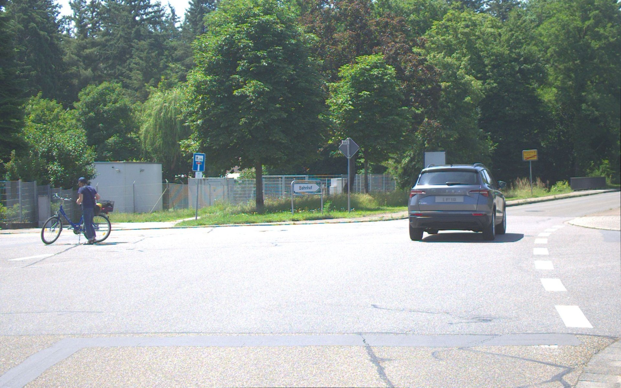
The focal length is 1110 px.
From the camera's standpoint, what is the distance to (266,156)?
148ft

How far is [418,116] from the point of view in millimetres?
50844

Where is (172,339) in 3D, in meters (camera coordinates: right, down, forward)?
(-1.26, 1.37, 10.26)

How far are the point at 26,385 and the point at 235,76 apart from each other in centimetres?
3815

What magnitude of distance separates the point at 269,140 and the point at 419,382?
1492 inches

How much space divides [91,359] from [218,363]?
3.39 ft

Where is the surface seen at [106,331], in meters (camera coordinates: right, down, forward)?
(-1.96, 1.36, 10.74)

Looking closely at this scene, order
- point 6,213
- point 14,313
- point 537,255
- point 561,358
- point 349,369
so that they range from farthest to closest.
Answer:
point 6,213 > point 537,255 > point 14,313 > point 561,358 > point 349,369

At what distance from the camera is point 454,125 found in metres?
68.9

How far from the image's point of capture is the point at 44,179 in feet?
131

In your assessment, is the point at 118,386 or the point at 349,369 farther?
the point at 349,369

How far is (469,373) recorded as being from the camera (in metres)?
8.48

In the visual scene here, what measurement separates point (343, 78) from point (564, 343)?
4797cm

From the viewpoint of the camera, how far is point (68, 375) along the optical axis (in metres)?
8.39

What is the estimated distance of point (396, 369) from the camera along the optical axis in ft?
28.5

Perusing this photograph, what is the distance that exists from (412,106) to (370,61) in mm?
2866

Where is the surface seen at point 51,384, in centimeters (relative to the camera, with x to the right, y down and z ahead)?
(-187, 140, 806)

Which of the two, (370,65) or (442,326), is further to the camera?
(370,65)

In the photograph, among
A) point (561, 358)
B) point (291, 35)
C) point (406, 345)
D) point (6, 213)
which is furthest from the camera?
point (291, 35)

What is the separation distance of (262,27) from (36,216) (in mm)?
13151

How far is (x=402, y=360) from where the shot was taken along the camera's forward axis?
29.8ft

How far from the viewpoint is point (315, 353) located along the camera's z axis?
9311 mm

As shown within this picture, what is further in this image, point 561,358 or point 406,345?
point 406,345
